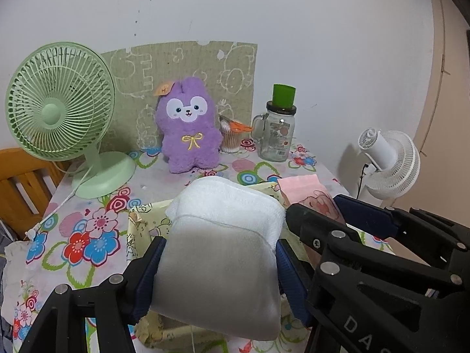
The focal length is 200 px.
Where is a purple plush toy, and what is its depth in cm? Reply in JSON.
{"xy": [184, 115], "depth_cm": 40.1}
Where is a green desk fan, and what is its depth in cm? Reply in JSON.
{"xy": [60, 96], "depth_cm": 20.2}
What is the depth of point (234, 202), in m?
0.12
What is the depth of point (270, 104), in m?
0.41
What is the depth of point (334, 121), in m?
0.61
